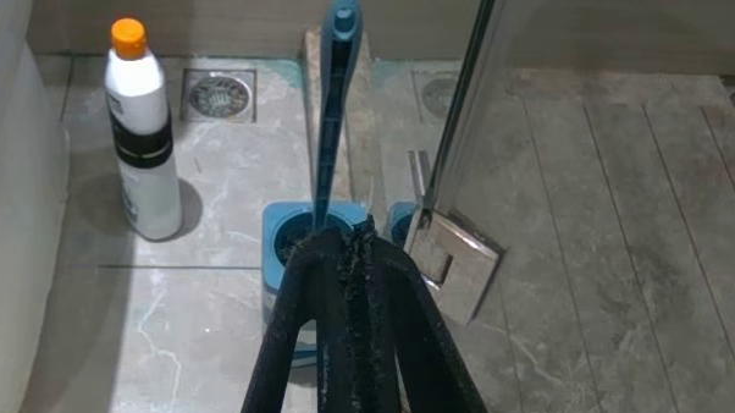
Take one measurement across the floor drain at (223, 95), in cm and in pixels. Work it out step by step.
True size ≈ 9.1 cm
Endpoints: (186, 94), (252, 96)
Size in the image = √((252 - 186)² + (96 - 94)²) = 66 px
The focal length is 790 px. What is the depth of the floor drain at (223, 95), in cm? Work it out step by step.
Depth = focal length · true size / size in the image = 790 · 9.1 / 66 = 108.9 cm
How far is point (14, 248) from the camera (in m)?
0.845
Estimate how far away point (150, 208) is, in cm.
89.7
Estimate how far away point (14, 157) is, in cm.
83.6
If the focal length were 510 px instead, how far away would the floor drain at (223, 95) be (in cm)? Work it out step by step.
Depth = focal length · true size / size in the image = 510 · 9.1 / 66 = 70.3 cm
